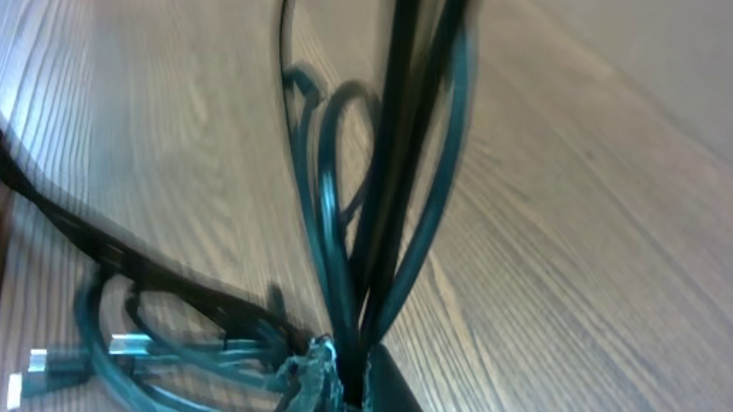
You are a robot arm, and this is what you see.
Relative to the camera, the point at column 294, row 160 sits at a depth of 473 mm.
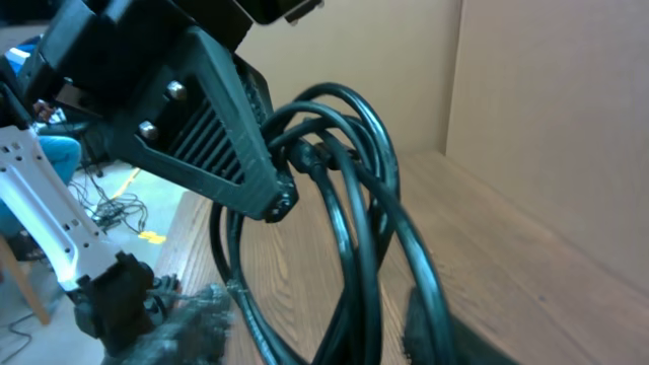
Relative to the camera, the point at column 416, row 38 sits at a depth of 934 mm.
